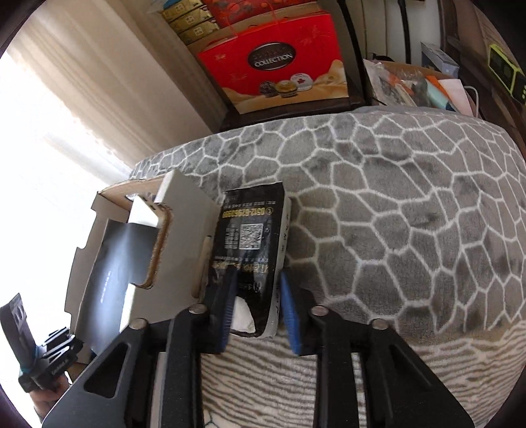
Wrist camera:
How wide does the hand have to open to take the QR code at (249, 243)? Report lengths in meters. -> 0.015 m.
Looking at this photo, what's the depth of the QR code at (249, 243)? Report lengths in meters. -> 0.125 m.
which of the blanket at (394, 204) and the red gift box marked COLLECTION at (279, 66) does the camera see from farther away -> The red gift box marked COLLECTION.
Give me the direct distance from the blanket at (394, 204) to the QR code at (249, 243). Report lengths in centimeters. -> 10.5 cm.
